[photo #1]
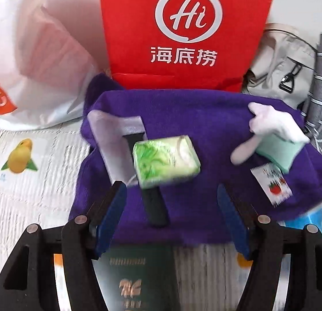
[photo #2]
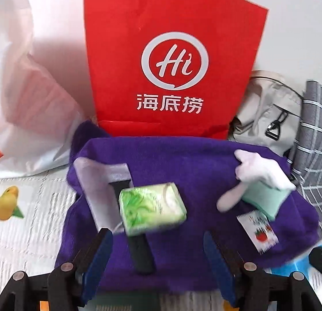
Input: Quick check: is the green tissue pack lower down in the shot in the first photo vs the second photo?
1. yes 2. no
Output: 2. no
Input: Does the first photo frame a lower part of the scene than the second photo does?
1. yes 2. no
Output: 1. yes
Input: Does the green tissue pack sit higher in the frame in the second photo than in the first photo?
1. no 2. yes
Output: 1. no
